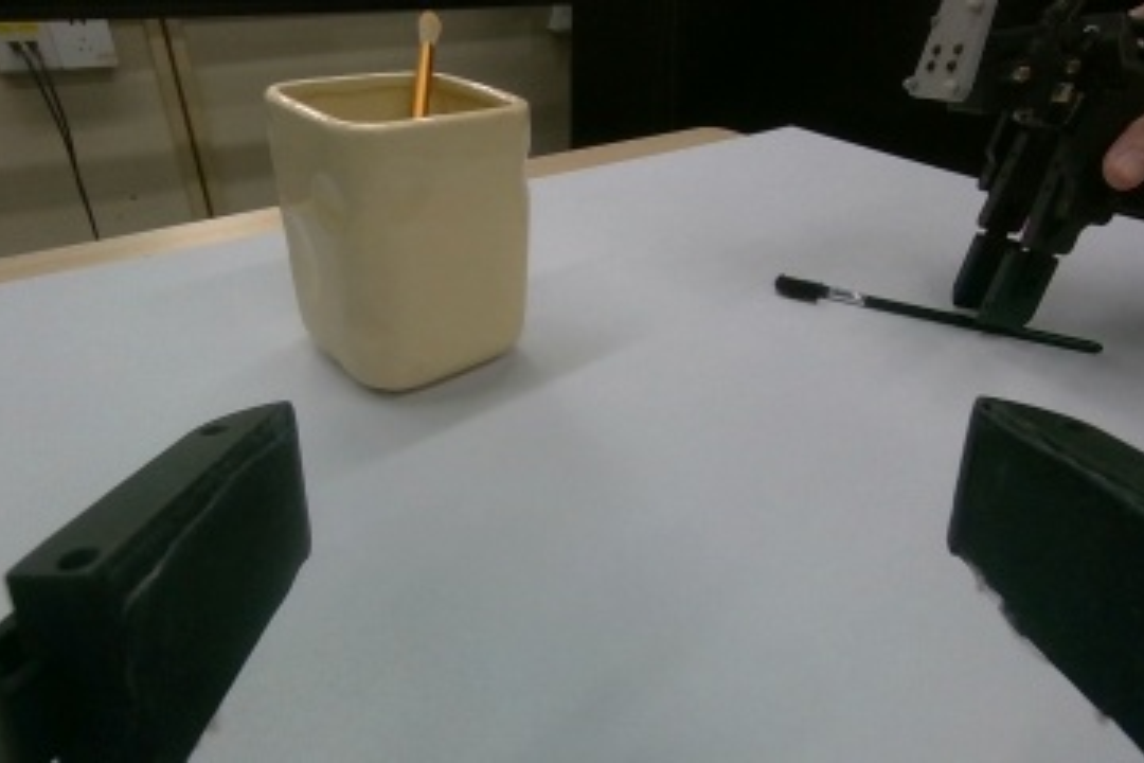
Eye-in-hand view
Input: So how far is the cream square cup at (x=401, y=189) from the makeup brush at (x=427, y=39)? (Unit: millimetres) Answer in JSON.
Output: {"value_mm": 101}
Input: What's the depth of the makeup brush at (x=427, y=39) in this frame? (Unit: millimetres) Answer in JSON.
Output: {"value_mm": 296}
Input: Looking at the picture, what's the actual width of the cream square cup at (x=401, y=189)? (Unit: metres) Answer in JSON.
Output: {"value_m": 0.094}
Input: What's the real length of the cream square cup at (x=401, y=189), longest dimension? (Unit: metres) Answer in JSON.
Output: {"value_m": 0.138}
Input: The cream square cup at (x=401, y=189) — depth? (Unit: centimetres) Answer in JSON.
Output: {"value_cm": 23.6}
